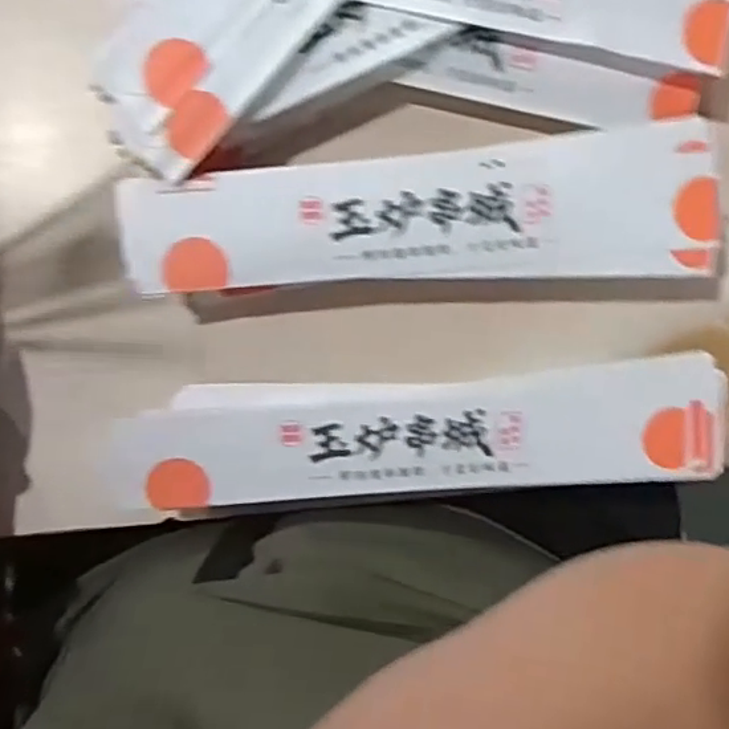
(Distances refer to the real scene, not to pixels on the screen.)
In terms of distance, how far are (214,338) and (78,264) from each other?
0.077 m

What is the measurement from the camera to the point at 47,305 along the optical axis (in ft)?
1.341

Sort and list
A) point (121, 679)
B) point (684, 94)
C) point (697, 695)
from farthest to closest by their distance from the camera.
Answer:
point (684, 94)
point (121, 679)
point (697, 695)

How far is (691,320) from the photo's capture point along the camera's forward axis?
0.407 m

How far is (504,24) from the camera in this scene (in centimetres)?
36.9

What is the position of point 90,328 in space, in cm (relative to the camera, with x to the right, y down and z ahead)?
(-14.3, -1.8, 41.2)

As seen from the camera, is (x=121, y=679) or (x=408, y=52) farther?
(x=408, y=52)

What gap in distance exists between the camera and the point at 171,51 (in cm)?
36.5

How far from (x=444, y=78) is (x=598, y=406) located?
179mm

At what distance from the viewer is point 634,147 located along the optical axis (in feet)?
1.178

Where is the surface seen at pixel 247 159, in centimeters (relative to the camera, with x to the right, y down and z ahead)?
(-5.8, -10.1, 39.1)

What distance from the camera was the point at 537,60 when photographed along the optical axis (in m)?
0.374

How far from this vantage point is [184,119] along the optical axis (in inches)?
14.32

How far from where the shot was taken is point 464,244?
36.6 cm

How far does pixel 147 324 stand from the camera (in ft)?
1.375

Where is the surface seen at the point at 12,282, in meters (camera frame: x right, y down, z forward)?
(-0.182, -0.041, 0.411)

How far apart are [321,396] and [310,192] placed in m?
0.097

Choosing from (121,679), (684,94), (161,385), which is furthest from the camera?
(161,385)

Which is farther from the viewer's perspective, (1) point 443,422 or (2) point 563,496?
(2) point 563,496

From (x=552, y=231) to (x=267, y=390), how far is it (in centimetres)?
15.9

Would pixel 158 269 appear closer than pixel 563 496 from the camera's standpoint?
Yes

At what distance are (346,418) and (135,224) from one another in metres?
0.134

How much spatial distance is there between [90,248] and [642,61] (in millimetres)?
292
